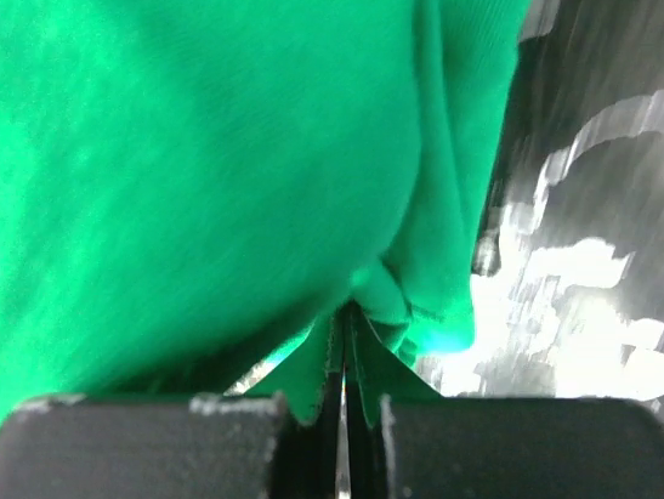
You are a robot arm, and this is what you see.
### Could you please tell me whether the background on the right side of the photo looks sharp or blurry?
The background on the right looks blurry, with streaks and bright glare.

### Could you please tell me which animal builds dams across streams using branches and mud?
Beavers build dams across streams using branches and mud.

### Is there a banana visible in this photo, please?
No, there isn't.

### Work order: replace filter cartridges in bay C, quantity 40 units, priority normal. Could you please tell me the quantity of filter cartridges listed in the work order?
The work order lists a quantity of 40 units.

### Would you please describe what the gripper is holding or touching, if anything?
The gripper appears to be pinching a piece of green fabric.

### Can you tell how far the spot at <534, 259> is from the camera, in centimeters? Tell me briefly.
The depth of the spot at <534, 259> is 12.8 centimetres.

